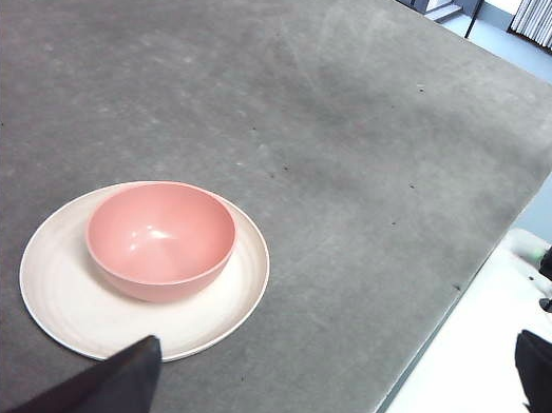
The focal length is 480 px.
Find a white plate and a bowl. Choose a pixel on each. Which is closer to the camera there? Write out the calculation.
White plate: at (77, 309), depth: about 40.1 cm
Bowl: at (159, 236), depth: about 47.0 cm
Depths: 40.1 < 47.0
Answer: white plate
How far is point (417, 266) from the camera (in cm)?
53.3
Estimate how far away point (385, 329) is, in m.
0.465
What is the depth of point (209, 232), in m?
0.465
